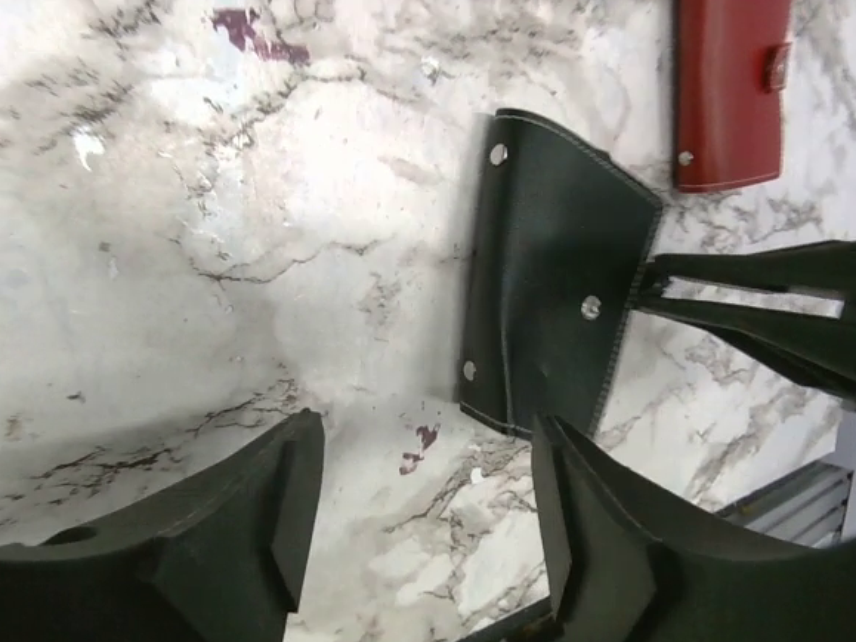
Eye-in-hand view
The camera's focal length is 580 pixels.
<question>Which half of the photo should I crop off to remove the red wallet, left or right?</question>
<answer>right</answer>
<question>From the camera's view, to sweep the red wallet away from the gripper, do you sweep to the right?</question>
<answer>yes</answer>
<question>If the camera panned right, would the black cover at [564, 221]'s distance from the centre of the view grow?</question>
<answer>no</answer>
